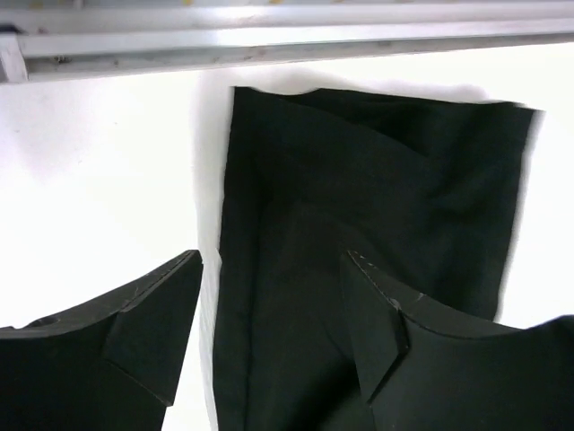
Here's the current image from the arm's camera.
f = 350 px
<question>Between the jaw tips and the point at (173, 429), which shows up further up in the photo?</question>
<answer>In the photo, the jaw tips appear further up.</answer>
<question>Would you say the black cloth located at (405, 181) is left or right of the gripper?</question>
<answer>Relative to the end effector, the black cloth located at (405, 181) falls on the right.</answer>
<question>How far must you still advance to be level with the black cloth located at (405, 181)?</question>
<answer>Along the gripper's pointing direction, the black cloth located at (405, 181) lies ahead of the fingertips by 9.6 centimetres.</answer>
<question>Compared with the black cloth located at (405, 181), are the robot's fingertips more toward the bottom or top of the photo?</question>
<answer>The robot's fingertips are closer to the bottom edge than the black cloth located at (405, 181).</answer>
